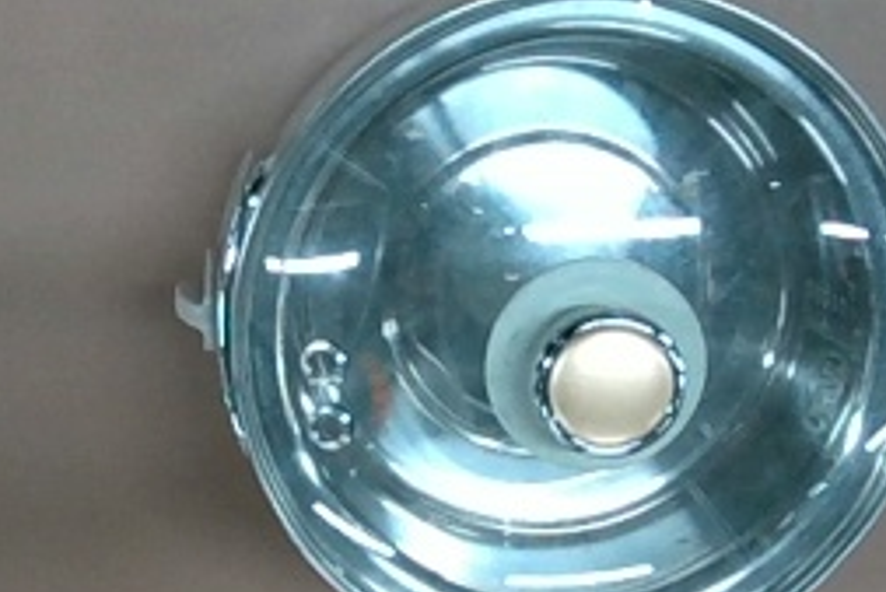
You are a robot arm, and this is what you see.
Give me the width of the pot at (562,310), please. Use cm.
Looks like 24.2 cm.
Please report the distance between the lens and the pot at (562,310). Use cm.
Around 41.6 cm.
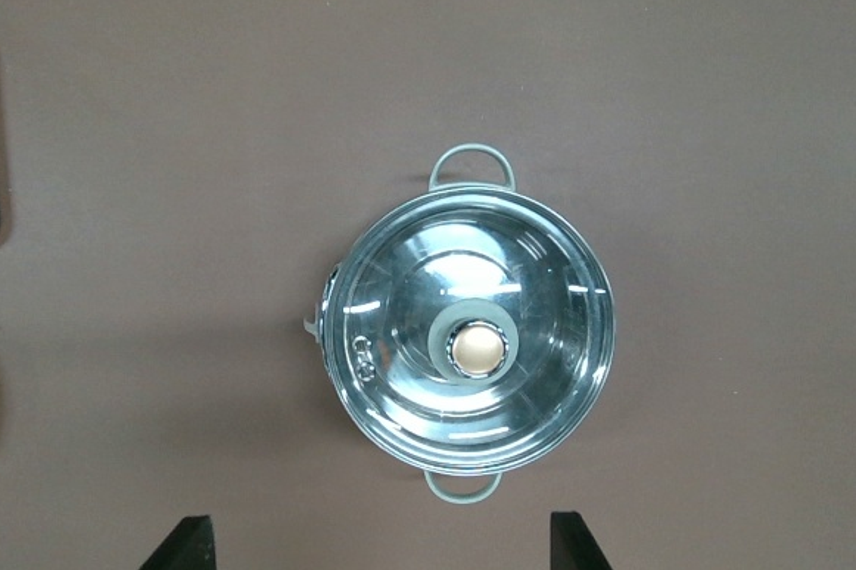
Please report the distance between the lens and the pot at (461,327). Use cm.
Around 42.4 cm.
